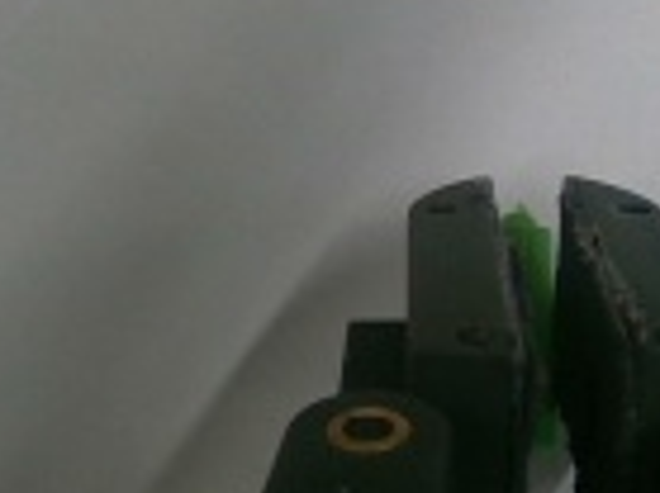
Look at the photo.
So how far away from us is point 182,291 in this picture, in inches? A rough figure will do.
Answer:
5 in
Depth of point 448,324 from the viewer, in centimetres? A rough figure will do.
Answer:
8 cm
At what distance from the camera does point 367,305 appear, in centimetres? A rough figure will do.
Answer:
12 cm
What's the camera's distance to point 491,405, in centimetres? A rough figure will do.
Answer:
8 cm
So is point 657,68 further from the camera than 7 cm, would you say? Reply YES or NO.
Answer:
YES
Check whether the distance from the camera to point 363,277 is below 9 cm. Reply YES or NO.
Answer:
NO
